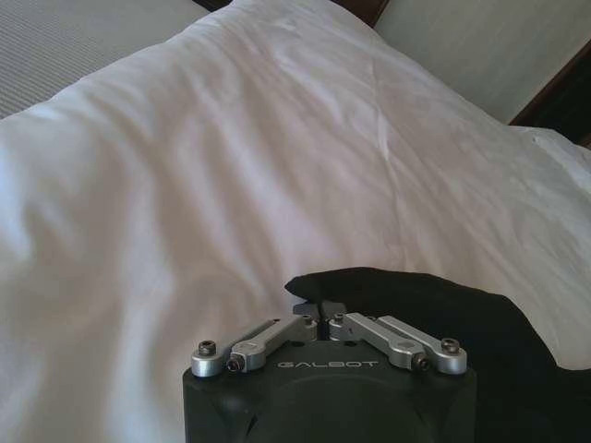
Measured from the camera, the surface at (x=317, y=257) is 249 mm away.
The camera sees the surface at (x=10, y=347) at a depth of 129 mm.
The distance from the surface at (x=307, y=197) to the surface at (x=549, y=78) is 3601 mm.
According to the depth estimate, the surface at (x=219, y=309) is 187 mm from the camera.
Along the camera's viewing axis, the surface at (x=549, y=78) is 2983 mm out.
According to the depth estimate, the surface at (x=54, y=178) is 192 mm from the camera.
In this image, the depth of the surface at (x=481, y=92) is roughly 3103 mm.
